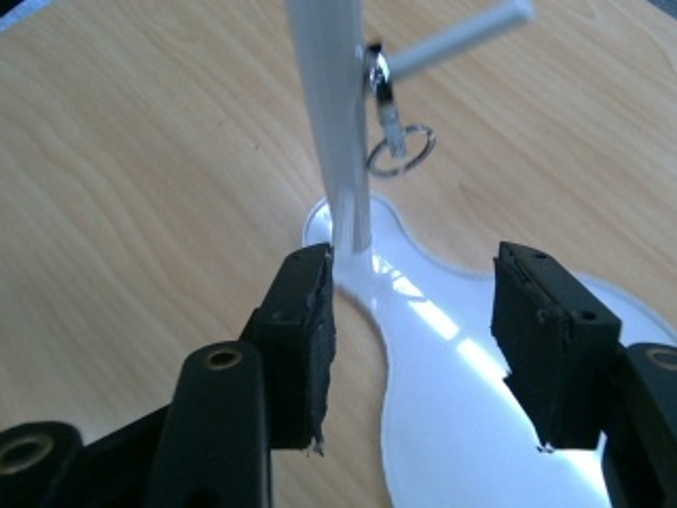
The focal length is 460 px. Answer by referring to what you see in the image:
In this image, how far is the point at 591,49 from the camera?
1.006ft

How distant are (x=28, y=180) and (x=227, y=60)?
15.2 cm

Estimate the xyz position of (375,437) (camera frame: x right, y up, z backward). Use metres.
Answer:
(0.019, -0.094, -0.235)

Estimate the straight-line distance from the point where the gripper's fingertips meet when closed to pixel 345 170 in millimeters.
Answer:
79

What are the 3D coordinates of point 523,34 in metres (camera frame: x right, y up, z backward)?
(0.132, 0.156, -0.317)

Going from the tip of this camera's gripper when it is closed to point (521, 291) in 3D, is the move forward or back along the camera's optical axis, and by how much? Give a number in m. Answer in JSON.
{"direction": "back", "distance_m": 0.026}

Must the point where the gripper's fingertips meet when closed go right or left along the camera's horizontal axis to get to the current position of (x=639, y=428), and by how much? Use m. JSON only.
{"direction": "right", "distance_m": 0.022}

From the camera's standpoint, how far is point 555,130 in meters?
0.287

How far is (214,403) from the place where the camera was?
0.202 ft

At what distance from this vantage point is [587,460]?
210mm

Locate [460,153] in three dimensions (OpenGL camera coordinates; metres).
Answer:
(0.078, 0.064, -0.289)

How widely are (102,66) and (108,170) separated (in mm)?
88

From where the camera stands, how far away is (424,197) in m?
0.280

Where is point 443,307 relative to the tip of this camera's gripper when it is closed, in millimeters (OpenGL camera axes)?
(39, -23, -133)

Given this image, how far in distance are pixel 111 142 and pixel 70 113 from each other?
41 mm

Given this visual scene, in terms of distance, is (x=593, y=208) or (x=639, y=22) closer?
(x=593, y=208)

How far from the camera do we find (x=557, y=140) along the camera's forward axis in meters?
0.285

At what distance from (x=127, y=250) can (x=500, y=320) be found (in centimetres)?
24.9

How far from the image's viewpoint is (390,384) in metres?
0.232

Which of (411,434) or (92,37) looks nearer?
(411,434)

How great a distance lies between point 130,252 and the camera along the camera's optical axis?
286 millimetres

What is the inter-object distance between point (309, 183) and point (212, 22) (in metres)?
0.158

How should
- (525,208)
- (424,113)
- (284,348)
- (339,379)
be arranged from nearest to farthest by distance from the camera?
(284,348)
(339,379)
(525,208)
(424,113)

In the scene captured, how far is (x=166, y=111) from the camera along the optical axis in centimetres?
32.1

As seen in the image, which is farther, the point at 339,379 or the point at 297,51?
the point at 339,379

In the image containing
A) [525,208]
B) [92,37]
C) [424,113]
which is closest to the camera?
[525,208]

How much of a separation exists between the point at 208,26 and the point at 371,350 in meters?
0.266
